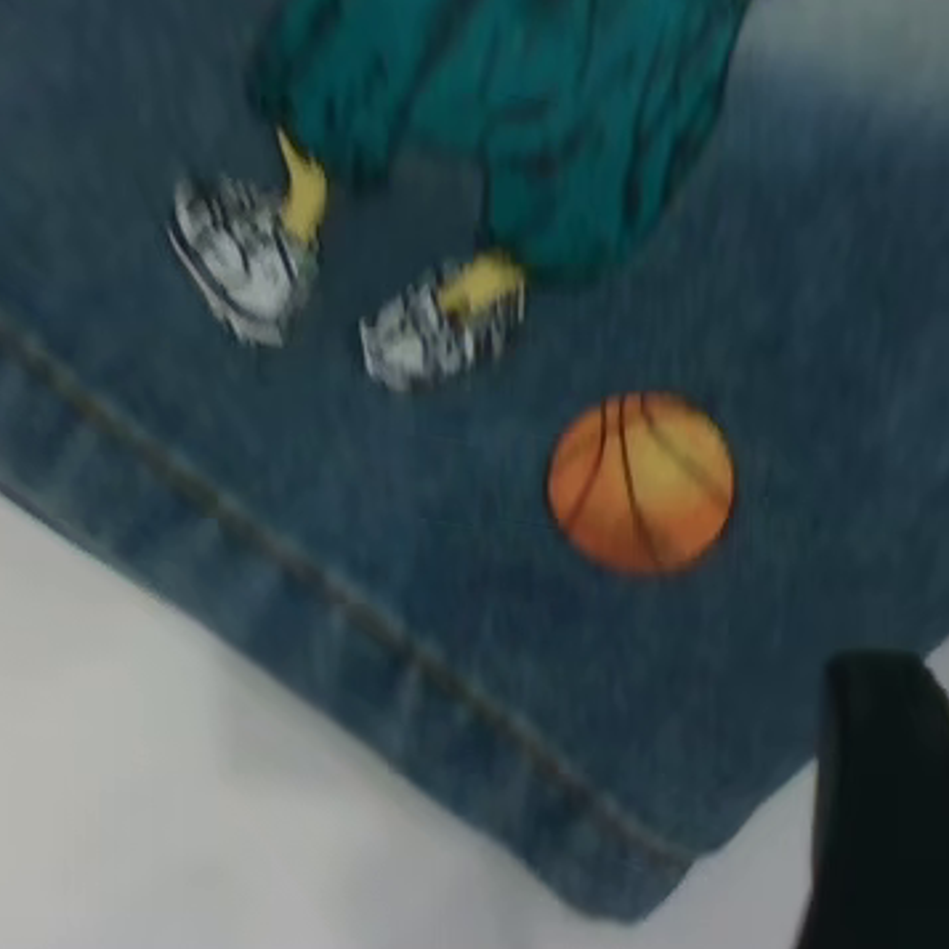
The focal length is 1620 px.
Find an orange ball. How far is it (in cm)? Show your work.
Location: (639, 485)
Endpoints: (629, 394), (652, 576)
Size in pixels = sqrt((652 - 629)**2 + (576 - 394)**2) = 183 px
Actual size ~ 2.8 cm
Depth = focal length * actual size / size in pixels = 1620 * 2.8 / 183 = 24.8 cm
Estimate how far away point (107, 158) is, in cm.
23.5
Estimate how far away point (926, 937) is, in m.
0.086
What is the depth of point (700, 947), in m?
0.259
